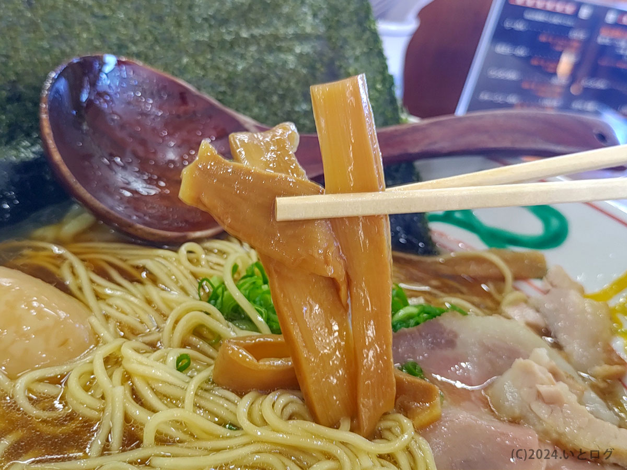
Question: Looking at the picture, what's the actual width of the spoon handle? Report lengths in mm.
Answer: 12 mm

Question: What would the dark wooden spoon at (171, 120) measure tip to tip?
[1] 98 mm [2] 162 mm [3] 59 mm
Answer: 2

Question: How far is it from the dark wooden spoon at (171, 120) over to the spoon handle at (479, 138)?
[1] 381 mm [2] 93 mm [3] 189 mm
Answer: 2

